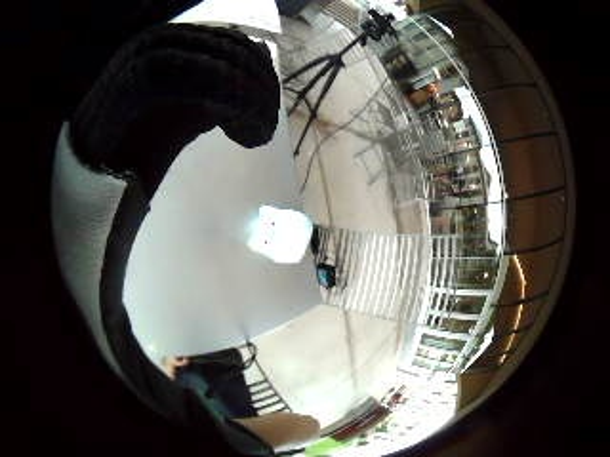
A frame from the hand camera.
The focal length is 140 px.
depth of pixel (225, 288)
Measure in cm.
28.7 cm.
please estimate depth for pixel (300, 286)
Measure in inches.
15.6 in.
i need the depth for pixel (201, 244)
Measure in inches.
10.2 in.
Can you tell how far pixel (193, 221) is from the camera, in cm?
24.7 cm.
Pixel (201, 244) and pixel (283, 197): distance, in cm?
22.3 cm.
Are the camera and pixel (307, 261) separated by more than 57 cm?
No.
